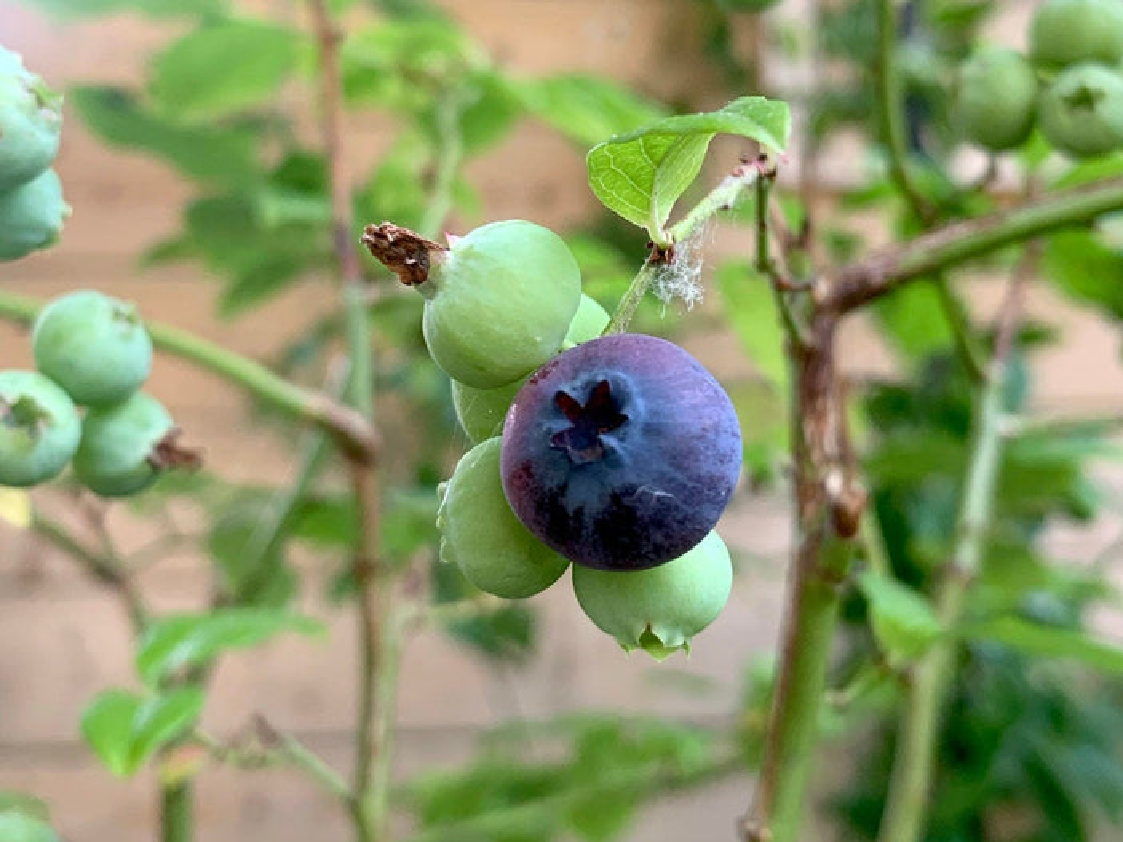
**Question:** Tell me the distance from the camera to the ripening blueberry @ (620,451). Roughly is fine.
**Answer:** The ripening blueberry @ (620,451) is at a depth of 102 millimeters.

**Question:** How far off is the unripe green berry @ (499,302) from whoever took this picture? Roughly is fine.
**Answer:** The distance from the camera to the unripe green berry @ (499,302) is 106 millimeters.

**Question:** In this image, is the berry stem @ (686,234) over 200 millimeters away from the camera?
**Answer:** No

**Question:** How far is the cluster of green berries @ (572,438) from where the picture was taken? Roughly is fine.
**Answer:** The z-distance from the camera to the cluster of green berries @ (572,438) is 101 millimeters.

